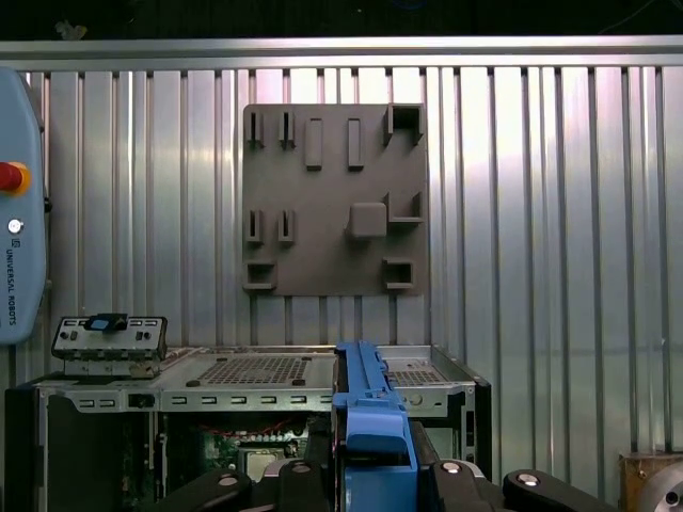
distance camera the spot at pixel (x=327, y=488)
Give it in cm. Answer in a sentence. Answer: From the lens, the spot at pixel (x=327, y=488) is about 10.5 cm away.
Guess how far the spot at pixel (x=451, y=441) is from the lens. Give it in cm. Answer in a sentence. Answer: The photo places the spot at pixel (x=451, y=441) at a depth of 32.3 cm.
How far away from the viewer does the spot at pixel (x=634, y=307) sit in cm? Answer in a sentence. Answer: Relative to the camera, the spot at pixel (x=634, y=307) sits at a depth of 49.1 cm.
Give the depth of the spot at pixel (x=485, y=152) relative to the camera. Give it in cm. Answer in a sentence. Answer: The range from the camera to the spot at pixel (x=485, y=152) is 49.0 cm.
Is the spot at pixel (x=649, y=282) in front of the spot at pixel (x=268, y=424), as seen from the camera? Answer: Nope
